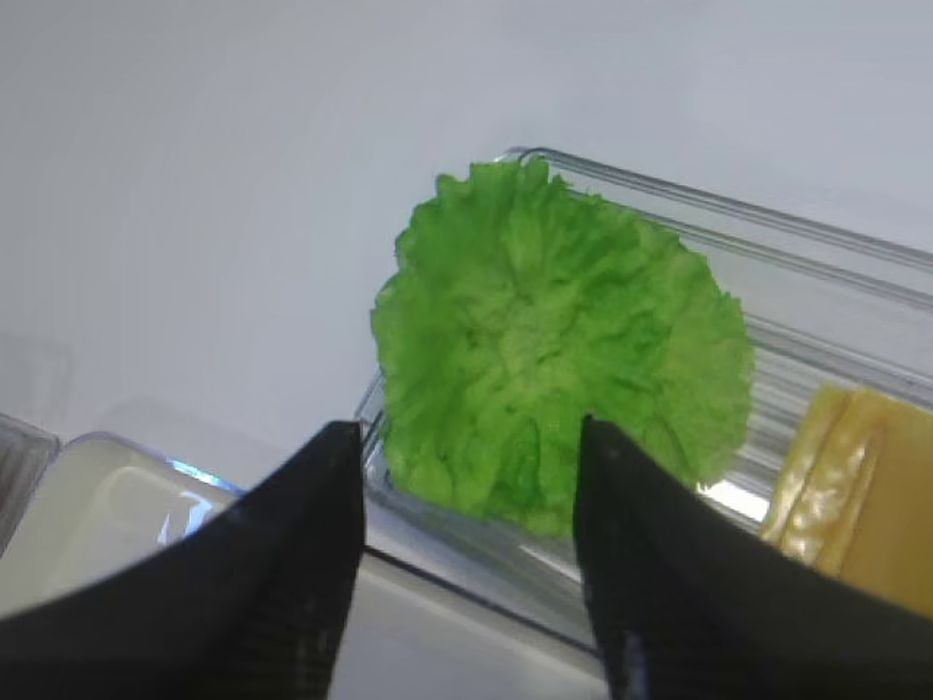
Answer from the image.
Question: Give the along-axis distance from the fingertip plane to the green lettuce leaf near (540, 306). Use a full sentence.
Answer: Looking down the gripper's axis, the fingertips are behind the green lettuce leaf near (540, 306) by 5 in.

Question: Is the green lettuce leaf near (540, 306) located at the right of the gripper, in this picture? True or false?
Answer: True

